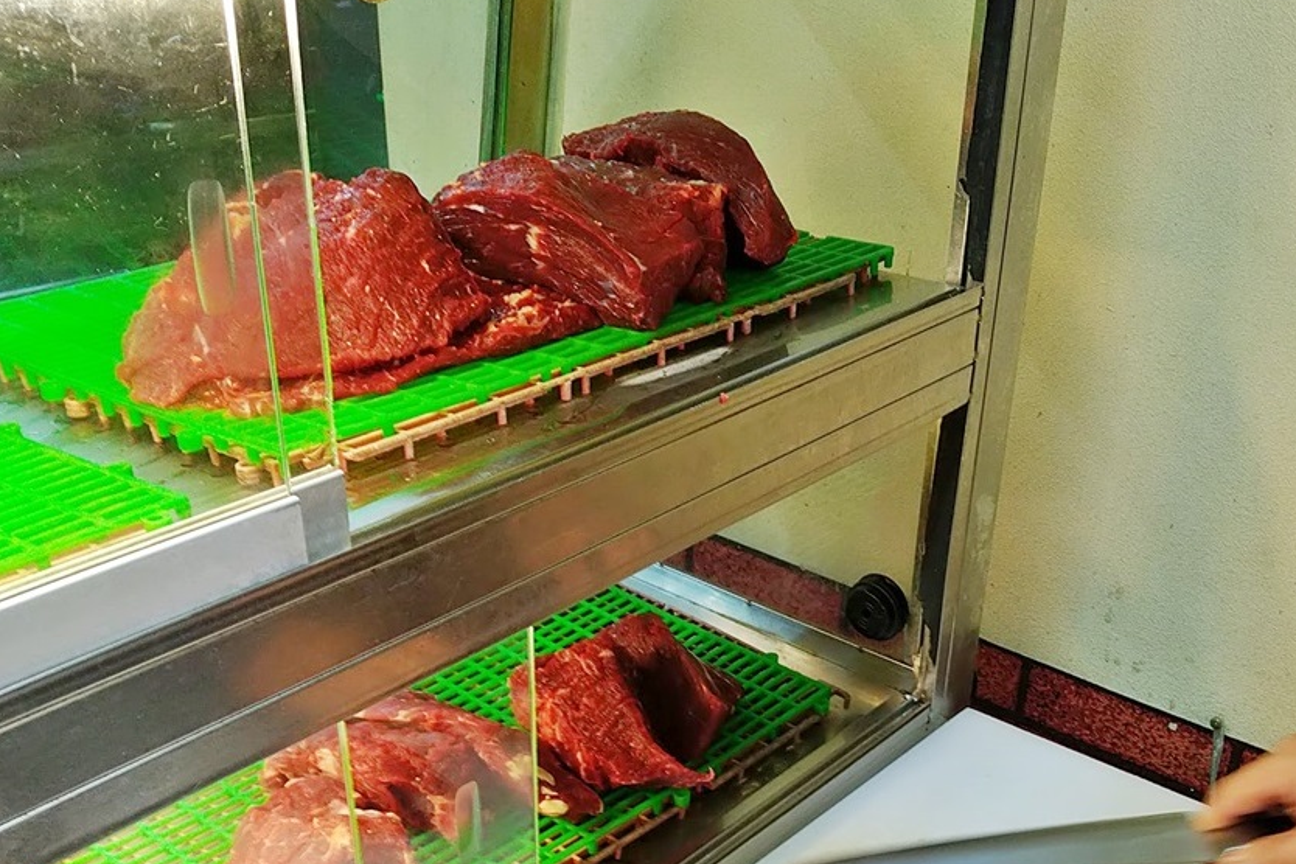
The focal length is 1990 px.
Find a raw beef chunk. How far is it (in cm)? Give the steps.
Position in the image: (358, 278)
Edge pixels: (118, 370), (449, 241)
Size in the image = sqrt((449 - 118)**2 + (370 - 241)**2) = 355 px
Physical size ~ 17.0 cm
Depth = focal length * physical size / size in the image = 1990 * 17.0 / 355 = 95.3 cm
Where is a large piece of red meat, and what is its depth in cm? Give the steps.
Position in the image: (465, 347)
Edge pixels: (205, 400), (588, 308)
Size in the image = sqrt((588 - 205)**2 + (400 - 308)**2) = 394 px
Physical size ~ 19.7 cm
Depth = focal length * physical size / size in the image = 1990 * 19.7 / 394 = 99.5 cm
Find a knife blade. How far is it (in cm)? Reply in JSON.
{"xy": [1057, 850], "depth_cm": 101.2}
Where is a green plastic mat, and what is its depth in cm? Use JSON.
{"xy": [104, 314], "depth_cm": 84.6}
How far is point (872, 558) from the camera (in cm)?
131.0
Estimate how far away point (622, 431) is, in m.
0.95
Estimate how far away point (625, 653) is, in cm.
118.9
